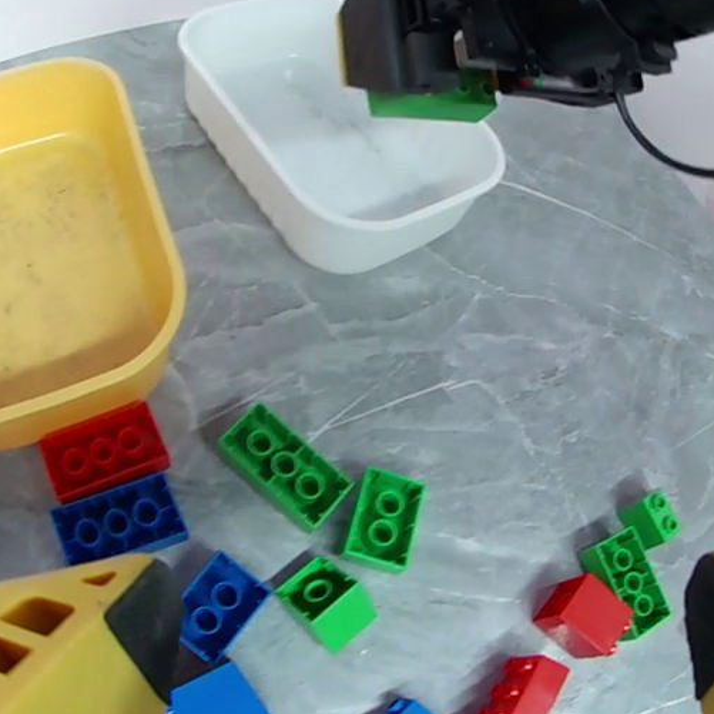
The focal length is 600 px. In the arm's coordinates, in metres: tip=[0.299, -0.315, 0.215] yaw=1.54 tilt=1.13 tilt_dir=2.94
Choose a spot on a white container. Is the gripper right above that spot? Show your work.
White container: at (311, 154)
Spot straight below the gripper: (293, 639)
Gap right in the image ≈ -0.025 m, ignoring height (the point only appears right of the landing spot because of the viewpoint)
Gap up in the image ≈ 0.322 m
Image right, in the arm's axes = (cos(yaw), sin(yaw)) = (cos(1.54), sin(1.54)) = (0.031, 1.000)
Image up, in the arm's axes = (-sin(yaw), cos(yaw)) = (-1.000, 0.031)
Move = gap right × image right + gap up × image up = -0.025 × (0.031, 1.000) + 0.322 × (-1.000, 0.031) = (-0.323, -0.015) m
Goal = tip + move = (0.299, -0.315) + (-0.323, -0.015) = (-0.024, -0.330) m
Distance to move = √((-0.323)² + (-0.015)²) = 0.323 m
Lined up (within 0.02 m)? 0.323 ≥ 0.02, so no
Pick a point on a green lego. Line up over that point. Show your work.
Green lego: at (432, 106)
Spot straight below the gripper: (293, 639)
Gap right in the image ≈ 0.011 m
Gap up in the image ≈ 0.185 m
Image right, in the arm's axes = (cos(yaw), sin(yaw)) = (cos(1.54), sin(1.54)) = (0.031, 1.000)
Image up, in the arm's axes = (-sin(yaw), cos(yaw)) = (-1.000, 0.031)
Move = gap right × image right + gap up × image up = 0.011 × (0.031, 1.000) + 0.185 × (-1.000, 0.031) = (-0.185, 0.017) m
Goal = tip + move = (0.299, -0.315) + (-0.185, 0.017) = (0.114, -0.298) m
Distance to move = √((-0.185)² + 0.017²) = 0.186 m
Lined up already (within 0.02 m)? 0.186 ≥ 0.02, so no
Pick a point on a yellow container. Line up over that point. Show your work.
Yellow container: at (26, 83)
Spot straight below the gripper: (293, 639)
Gap right in the image ≈ -0.237 m
Gap up in the image ≈ 0.283 m
Image right, in the arm's axes = (cos(yaw), sin(yaw)) = (cos(1.54), sin(1.54)) = (0.031, 1.000)
Image up, in the arm's axes = (-sin(yaw), cos(yaw)) = (-1.000, 0.031)
Move = gap right × image right + gap up × image up = -0.237 × (0.031, 1.000) + 0.283 × (-1.000, 0.031) = (-0.290, -0.228) m
Goal = tip + move = (0.299, -0.315) + (-0.290, -0.228) = (0.009, -0.543) m
Distance to move = √((-0.290)² + (-0.228)²) = 0.369 m
Lined up already (within 0.02 m)? 0.369 ≥ 0.02, so no
